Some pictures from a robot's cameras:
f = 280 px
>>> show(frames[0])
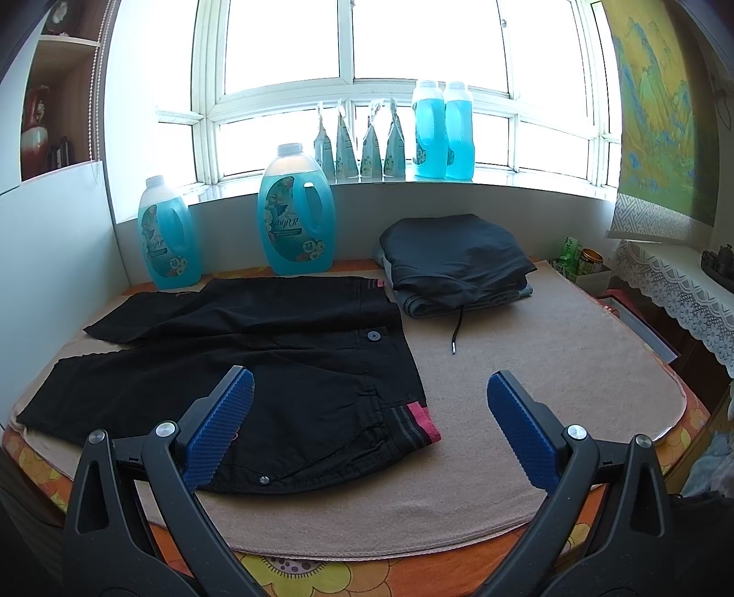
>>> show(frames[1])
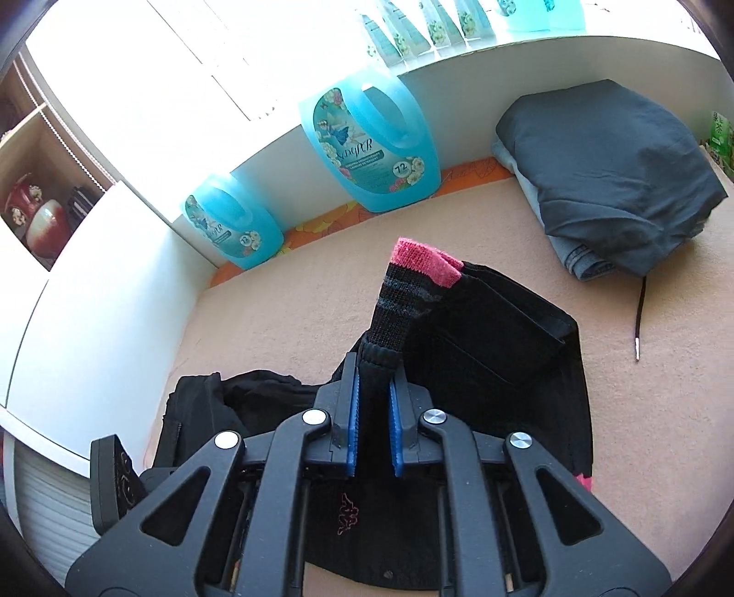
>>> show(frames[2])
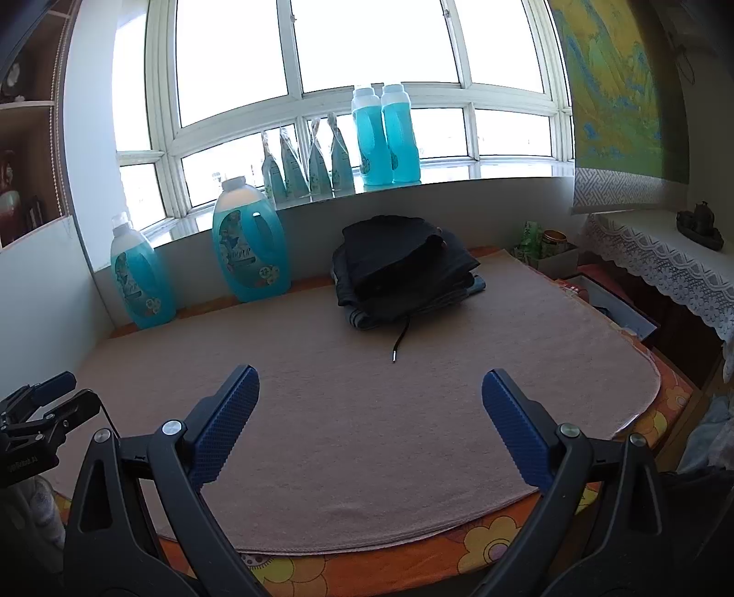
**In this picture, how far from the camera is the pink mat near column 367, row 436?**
Around 267 mm

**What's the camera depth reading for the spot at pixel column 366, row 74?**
Around 1098 mm

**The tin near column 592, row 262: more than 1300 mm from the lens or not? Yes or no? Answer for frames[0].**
No

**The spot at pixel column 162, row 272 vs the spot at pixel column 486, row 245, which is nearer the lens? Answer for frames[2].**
The spot at pixel column 162, row 272

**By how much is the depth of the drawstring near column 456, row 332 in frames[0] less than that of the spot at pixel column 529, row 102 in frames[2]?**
811 mm

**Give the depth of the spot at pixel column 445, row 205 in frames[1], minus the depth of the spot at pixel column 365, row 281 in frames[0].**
-137 mm

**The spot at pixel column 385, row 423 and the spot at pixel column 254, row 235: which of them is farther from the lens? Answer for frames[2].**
The spot at pixel column 254, row 235

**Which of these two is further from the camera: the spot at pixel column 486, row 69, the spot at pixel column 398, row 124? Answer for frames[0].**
The spot at pixel column 486, row 69

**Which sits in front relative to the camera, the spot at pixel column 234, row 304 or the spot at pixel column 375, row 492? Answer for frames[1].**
The spot at pixel column 375, row 492

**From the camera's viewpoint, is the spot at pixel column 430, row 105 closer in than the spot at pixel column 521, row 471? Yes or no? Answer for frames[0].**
No

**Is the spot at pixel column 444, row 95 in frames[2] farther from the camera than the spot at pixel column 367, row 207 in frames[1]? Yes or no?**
Yes

